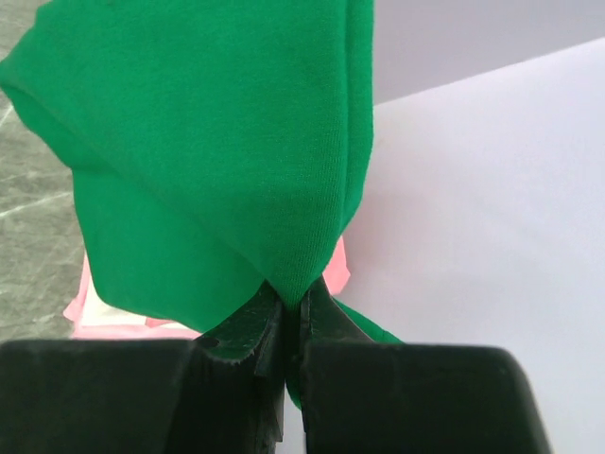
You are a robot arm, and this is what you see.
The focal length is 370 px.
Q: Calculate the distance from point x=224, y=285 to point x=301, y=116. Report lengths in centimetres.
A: Roughly 9 cm in a straight line.
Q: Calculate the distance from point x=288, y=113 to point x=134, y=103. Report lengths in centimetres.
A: Roughly 8 cm in a straight line.
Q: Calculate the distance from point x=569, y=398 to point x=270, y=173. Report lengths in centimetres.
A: Roughly 33 cm in a straight line.
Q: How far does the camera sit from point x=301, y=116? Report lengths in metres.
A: Its depth is about 0.12 m.
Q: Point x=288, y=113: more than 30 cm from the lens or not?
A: no
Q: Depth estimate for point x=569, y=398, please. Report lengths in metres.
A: Roughly 0.31 m from the viewpoint.
